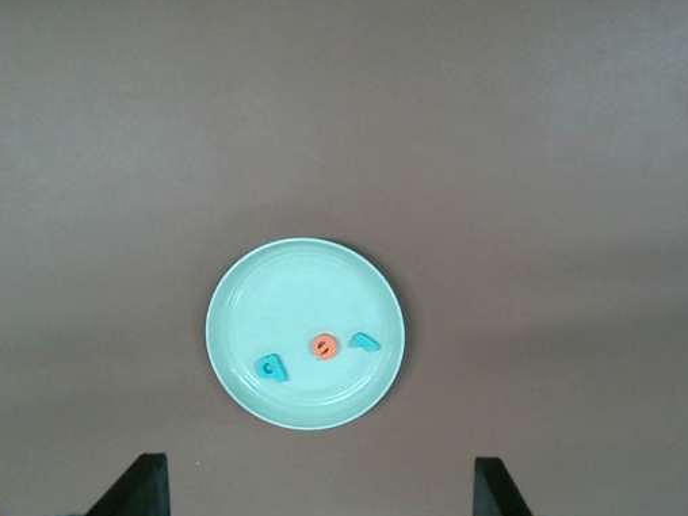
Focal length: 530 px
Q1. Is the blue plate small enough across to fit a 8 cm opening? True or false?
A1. false

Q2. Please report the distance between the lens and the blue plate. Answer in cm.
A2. 53.6

